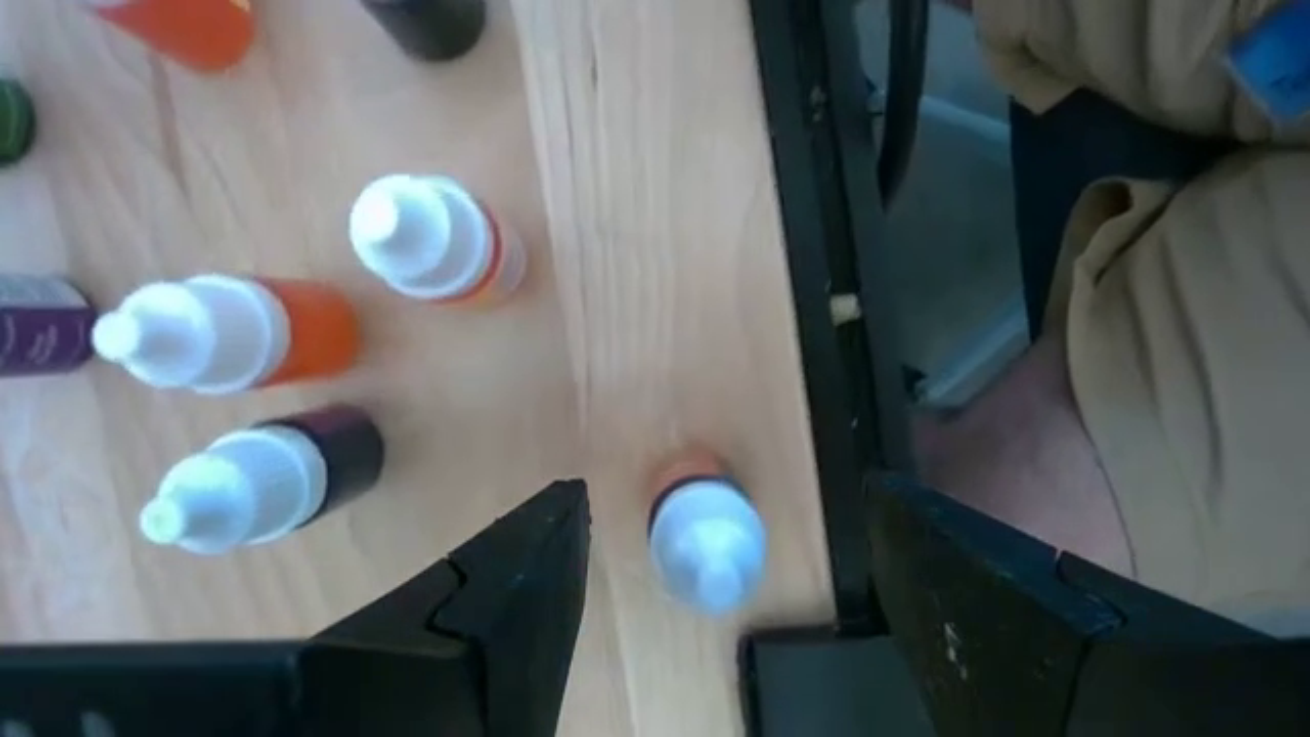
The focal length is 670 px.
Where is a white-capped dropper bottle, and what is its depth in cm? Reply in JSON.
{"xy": [434, 244], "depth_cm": 8.5}
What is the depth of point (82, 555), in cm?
12.4
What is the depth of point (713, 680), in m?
0.127
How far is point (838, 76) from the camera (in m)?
0.121
